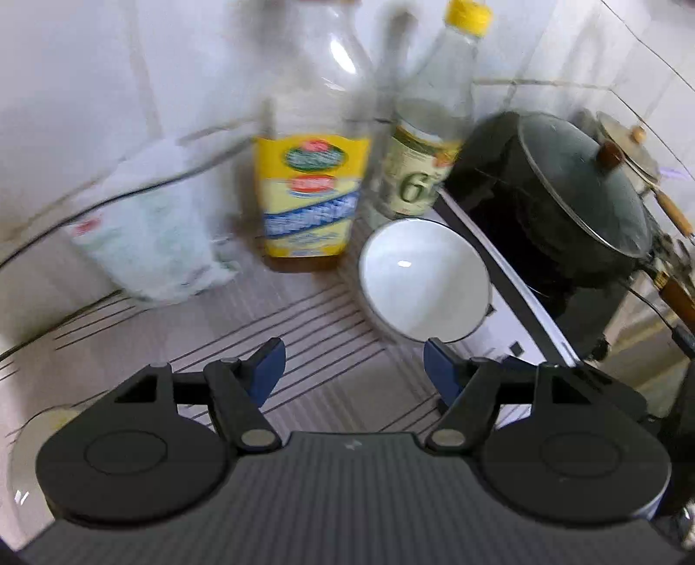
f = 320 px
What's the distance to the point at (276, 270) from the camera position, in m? 0.309 m
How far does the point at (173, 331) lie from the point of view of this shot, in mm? 264 mm
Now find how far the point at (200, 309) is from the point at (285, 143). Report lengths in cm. 18.1 cm
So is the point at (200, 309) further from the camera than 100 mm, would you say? yes
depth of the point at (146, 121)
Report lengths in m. 0.172 m
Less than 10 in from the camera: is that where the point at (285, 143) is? yes
